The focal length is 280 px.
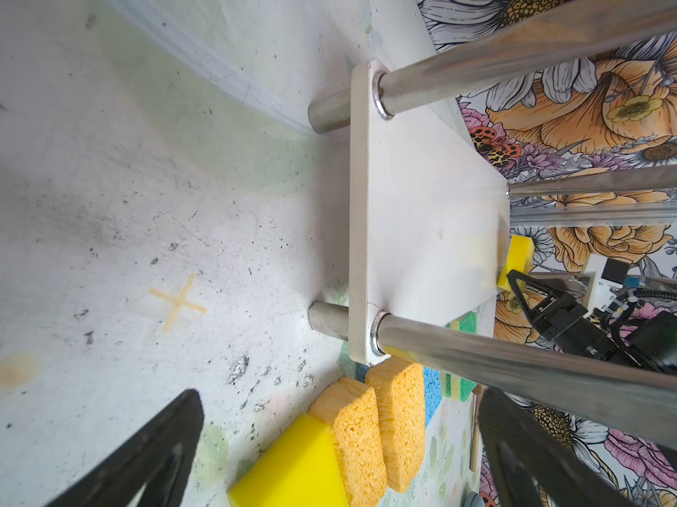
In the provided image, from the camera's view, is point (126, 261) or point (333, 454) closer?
point (126, 261)

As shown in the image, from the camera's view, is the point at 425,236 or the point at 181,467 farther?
the point at 425,236

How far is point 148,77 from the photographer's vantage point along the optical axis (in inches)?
5.83

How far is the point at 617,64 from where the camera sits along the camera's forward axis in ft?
1.365

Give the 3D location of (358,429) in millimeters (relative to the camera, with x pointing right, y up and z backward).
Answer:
(17, -138, -245)

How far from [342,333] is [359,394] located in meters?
0.065

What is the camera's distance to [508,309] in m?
0.816

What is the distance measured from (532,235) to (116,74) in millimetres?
979

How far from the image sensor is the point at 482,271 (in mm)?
412

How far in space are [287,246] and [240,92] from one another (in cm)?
10.4

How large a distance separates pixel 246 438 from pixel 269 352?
0.053 metres

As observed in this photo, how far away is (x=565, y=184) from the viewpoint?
1.574 ft

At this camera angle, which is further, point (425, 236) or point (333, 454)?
point (425, 236)

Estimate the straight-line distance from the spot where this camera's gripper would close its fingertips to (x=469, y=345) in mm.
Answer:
96

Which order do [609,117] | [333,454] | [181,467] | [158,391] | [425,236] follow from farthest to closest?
[609,117]
[425,236]
[333,454]
[158,391]
[181,467]

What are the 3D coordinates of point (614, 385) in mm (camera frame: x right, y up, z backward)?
(115, -51, -118)

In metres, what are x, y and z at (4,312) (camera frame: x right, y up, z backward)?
(-0.131, -0.022, -0.115)

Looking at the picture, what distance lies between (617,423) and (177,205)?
23.1cm

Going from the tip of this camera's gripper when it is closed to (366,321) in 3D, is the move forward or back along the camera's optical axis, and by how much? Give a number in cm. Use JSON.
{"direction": "forward", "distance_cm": 9.4}

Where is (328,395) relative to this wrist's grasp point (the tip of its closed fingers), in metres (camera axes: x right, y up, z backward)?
(-0.009, -0.066, -0.154)

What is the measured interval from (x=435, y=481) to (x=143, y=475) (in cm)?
52.4

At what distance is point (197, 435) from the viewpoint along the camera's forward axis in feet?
0.308

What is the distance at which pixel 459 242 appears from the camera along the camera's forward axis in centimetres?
33.1

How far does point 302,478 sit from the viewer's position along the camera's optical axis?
201 millimetres

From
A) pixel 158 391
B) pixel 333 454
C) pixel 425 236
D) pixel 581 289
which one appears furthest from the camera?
pixel 581 289

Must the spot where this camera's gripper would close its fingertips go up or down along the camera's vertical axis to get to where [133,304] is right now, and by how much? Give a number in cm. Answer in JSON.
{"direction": "up", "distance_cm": 2.4}

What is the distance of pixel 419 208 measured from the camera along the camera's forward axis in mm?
246
